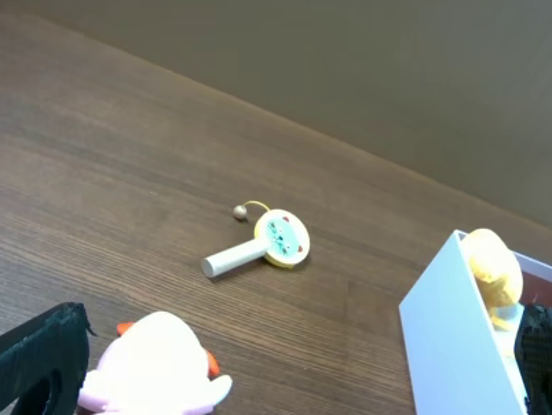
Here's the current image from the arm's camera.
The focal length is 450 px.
State whether the yellow disc rattle at [281, 241] appears left or right of the gripper.
Left.

How far would the fingers have to move in a straight line to touch the pink toy at [149, 378]? (in mm)
148 mm.

Tool tip moves 120 mm along its heading. Still short of the yellow disc rattle at [281, 241] afterwards?
Yes.

